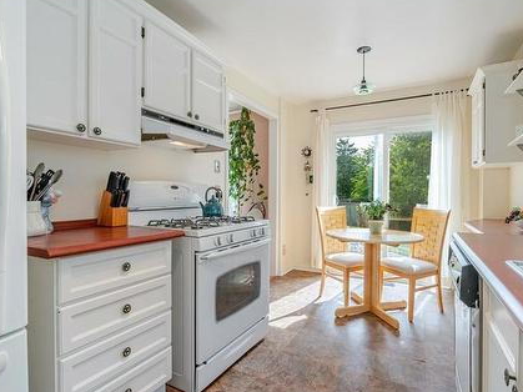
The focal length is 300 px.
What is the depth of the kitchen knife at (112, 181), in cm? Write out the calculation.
Edge pixels: (113, 171), (110, 192)
Physical span across the view ≈ 12.9 cm
Span in the image = √((113 − 110)² + (192 − 171)²) = 21 px
Distance from the camera = focal length × physical span ÷ span in the image = 300 × 12.9 ÷ 21 = 184.3 cm
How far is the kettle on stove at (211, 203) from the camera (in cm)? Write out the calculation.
Edge pixels: (211, 186), (211, 217)
Physical span across the view ≈ 25.6 cm
Span in the image = 217 − 186 = 31 px
Distance from the camera = focal length × physical span ÷ span in the image = 300 × 25.6 ÷ 31 = 247.7 cm
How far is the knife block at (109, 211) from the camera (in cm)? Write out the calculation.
Edge pixels: (107, 191), (107, 227)
Physical span across the view ≈ 21.9 cm
Span in the image = 227 − 191 = 36 px
Distance from the camera = focal length × physical span ÷ span in the image = 300 × 21.9 ÷ 36 = 182.5 cm
